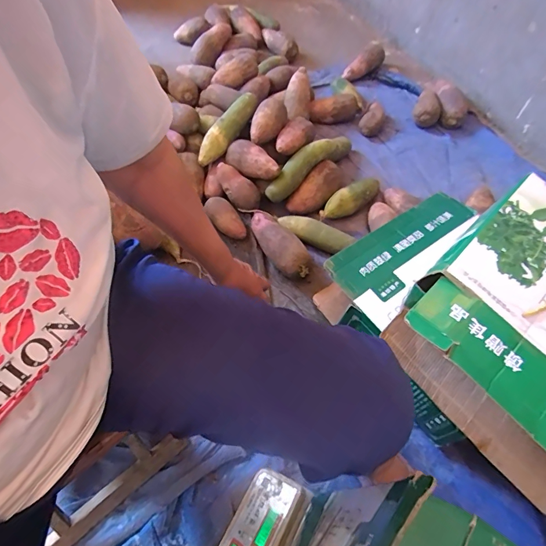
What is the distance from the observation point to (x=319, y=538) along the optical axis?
520 mm

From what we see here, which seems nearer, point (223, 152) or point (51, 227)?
point (51, 227)

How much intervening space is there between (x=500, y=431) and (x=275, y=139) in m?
0.704

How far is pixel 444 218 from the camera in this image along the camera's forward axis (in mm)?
769

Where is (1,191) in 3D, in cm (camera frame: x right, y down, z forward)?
(-14.6, -4.4, 21.0)

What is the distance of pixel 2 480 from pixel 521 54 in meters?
1.285

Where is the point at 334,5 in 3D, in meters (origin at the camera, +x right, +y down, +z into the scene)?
(0.212, -0.917, 1.340)

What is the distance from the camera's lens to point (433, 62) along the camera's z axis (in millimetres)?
1172

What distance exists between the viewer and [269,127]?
88.6 centimetres

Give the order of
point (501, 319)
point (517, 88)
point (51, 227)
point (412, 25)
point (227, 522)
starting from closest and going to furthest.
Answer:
point (51, 227)
point (501, 319)
point (227, 522)
point (517, 88)
point (412, 25)

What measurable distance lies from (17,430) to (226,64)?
1.022 meters

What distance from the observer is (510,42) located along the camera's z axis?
3.224 ft

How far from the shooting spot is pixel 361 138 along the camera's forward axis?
1.069 meters

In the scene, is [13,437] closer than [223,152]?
Yes

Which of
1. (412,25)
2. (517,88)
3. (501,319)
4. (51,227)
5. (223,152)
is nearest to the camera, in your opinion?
(51,227)

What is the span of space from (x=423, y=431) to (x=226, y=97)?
2.775ft

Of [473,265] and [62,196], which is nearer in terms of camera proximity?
[62,196]

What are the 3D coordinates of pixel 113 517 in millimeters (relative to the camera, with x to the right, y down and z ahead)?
(-243, 373, 595)

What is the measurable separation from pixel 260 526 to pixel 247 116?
0.803 m

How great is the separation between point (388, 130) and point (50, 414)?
1.057 meters

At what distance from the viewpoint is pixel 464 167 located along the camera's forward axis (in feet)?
3.340

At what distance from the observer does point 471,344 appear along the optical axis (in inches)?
19.36

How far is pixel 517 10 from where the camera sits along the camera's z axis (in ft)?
3.036
